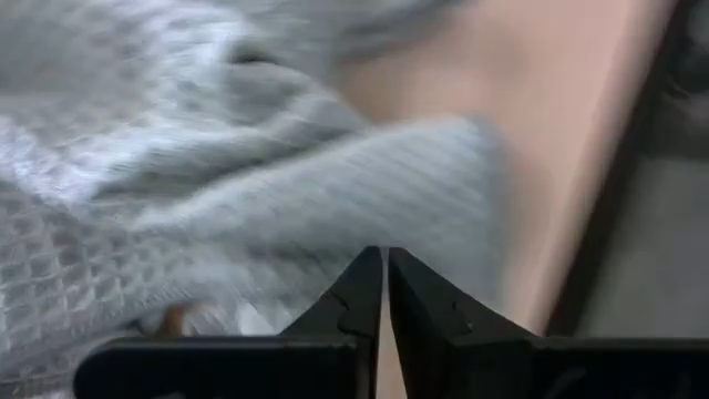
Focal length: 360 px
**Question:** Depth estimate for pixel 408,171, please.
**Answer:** 0.120 m

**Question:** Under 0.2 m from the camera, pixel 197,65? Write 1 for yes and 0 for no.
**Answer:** 1

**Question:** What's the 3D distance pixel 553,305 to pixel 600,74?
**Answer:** 0.093 m

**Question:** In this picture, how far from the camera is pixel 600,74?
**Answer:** 0.135 m

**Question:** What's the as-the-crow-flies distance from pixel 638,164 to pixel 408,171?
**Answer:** 0.098 m

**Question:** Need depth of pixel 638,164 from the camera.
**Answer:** 0.141 m

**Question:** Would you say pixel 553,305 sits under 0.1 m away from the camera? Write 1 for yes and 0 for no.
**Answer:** 0

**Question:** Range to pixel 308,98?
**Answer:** 0.128 m

